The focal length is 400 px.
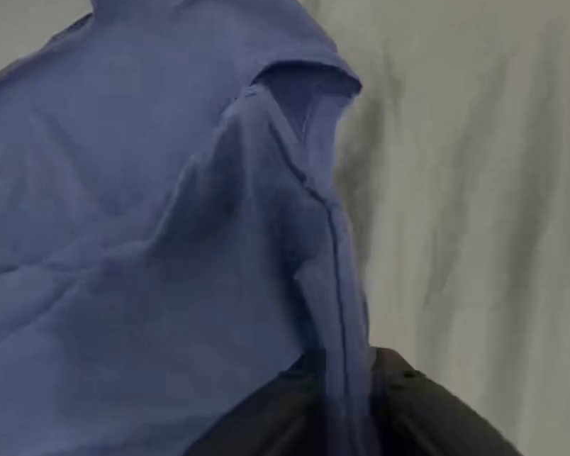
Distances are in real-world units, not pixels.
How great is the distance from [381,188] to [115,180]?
16.3 cm

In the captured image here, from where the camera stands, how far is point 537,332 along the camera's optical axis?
0.16 m

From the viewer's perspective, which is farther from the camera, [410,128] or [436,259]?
[410,128]

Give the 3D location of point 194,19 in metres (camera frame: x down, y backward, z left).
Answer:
(-0.161, -0.287, 0.076)

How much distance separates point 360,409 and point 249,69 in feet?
0.72

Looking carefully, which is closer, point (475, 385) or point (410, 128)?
point (475, 385)

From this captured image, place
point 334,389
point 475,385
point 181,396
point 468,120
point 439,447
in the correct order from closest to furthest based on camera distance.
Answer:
point 439,447
point 334,389
point 475,385
point 181,396
point 468,120

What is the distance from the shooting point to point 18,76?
1.082 feet

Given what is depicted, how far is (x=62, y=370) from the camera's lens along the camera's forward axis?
0.651 ft

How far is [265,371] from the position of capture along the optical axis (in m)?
0.18

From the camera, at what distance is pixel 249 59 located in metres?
0.25

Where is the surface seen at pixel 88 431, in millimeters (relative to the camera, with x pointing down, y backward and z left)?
(106, -181, 105)

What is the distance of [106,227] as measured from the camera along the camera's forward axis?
0.755 feet

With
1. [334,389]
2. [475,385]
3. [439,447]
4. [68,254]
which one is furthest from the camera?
[68,254]

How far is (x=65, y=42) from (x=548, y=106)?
411 millimetres

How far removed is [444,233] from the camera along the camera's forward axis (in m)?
0.19

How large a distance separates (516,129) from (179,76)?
0.730 ft

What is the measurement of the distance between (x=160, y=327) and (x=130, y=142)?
12.8 cm

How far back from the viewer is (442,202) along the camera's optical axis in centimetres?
19.1

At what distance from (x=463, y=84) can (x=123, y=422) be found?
0.868 feet

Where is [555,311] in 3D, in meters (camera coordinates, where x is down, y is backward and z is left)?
(0.042, -0.157, -0.124)

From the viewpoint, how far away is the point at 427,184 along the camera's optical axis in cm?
19.7

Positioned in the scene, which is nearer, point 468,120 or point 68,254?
point 468,120
